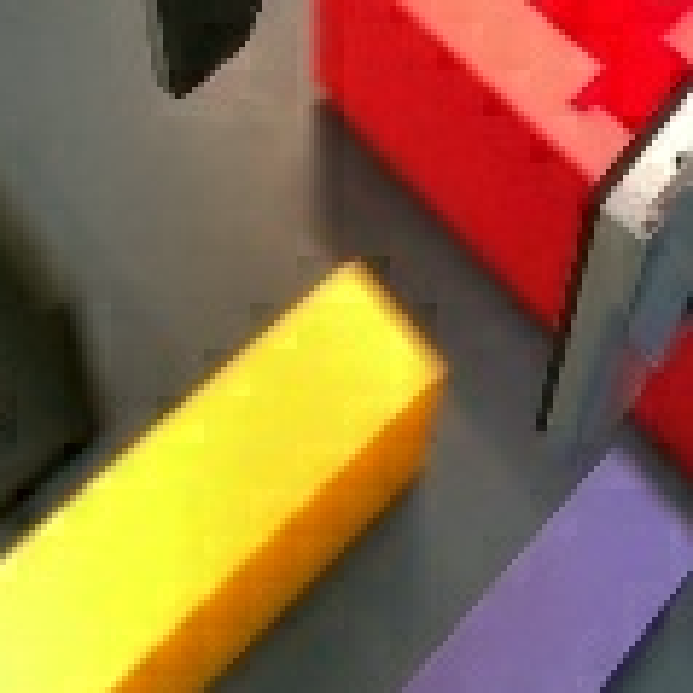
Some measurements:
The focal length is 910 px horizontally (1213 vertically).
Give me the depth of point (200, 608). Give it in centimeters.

Depth: 20.9 cm.

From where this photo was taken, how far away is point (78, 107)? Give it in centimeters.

Close to 33.1 cm.

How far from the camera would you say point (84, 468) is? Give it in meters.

Roughly 0.264 m from the viewpoint.

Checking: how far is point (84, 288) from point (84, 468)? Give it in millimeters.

I'd say 52 mm.

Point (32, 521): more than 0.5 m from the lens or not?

no

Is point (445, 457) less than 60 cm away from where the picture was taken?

yes

